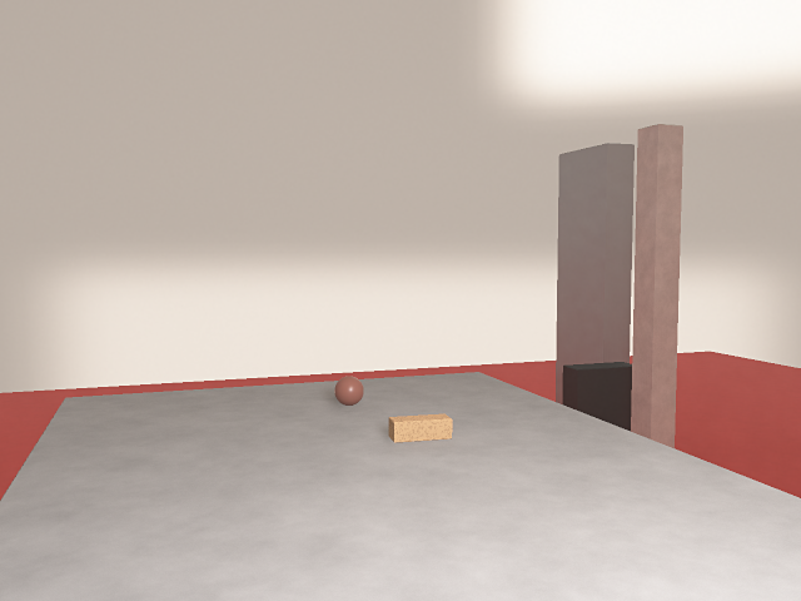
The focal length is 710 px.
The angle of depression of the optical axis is 4 deg.
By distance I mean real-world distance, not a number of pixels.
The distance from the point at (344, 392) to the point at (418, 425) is 7.9 inches.
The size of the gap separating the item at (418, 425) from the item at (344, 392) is 6.4 inches.
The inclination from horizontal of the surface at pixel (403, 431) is 90 deg.
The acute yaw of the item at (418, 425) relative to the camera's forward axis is 76 deg.
